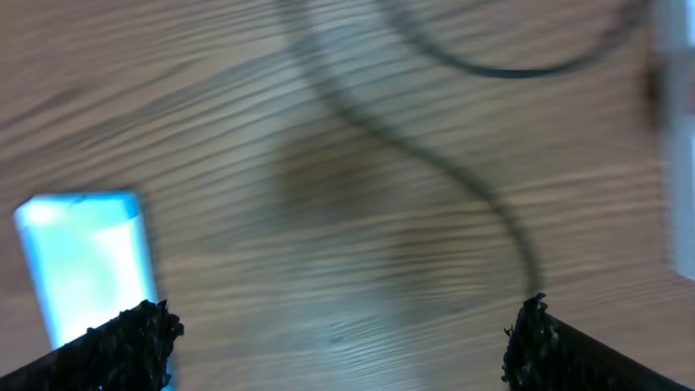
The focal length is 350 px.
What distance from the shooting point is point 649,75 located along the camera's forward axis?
21.8 centimetres

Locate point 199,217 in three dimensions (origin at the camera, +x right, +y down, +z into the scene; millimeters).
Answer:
(-98, 16, 237)

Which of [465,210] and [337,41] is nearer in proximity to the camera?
[337,41]

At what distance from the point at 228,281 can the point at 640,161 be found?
0.948 feet

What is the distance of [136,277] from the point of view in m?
0.236

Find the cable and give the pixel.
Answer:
(433, 163)

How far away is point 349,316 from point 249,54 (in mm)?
188

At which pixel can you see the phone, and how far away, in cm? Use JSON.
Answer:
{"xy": [81, 266], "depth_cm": 23.5}

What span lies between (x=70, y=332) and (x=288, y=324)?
0.504ft

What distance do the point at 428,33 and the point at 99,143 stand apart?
22.0cm

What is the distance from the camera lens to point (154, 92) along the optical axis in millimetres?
220

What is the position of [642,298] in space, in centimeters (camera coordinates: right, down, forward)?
(21.3, 7.5, 24.9)

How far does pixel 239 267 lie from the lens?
9.64 inches

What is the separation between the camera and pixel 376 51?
21.5cm

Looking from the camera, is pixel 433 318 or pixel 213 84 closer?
pixel 213 84

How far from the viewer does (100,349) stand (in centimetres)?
6.8

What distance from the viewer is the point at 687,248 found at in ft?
0.791

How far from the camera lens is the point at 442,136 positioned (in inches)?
8.89
